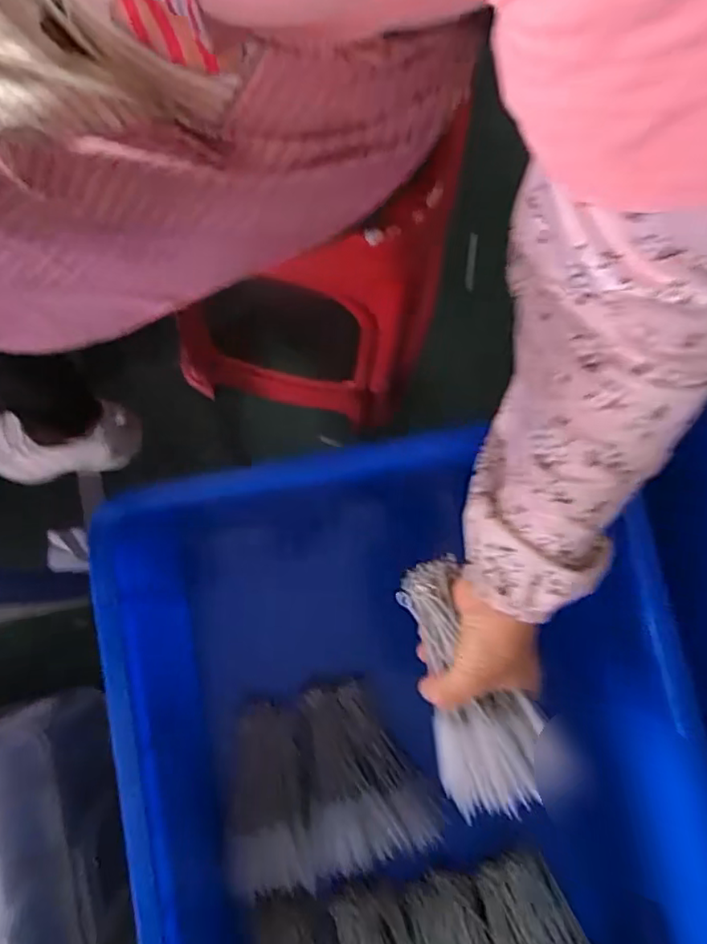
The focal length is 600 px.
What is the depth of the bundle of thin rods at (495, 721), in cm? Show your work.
Opposite edges: (447, 557), (509, 816)
Real size ≈ 19.4 cm
Size in pixels = √((509 − 447)² + (816 − 557)²) = 266 px
Distance from the camera = focal length × real size / size in pixels = 600 × 19.4 / 266 = 43.8 cm
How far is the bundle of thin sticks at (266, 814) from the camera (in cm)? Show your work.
Opposite edges: (265, 701), (265, 895)
Real size ≈ 20.1 cm
Size in pixels = 895 − 701 = 194 px
Distance from the camera = focal length × real size / size in pixels = 600 × 20.1 / 194 = 62.2 cm
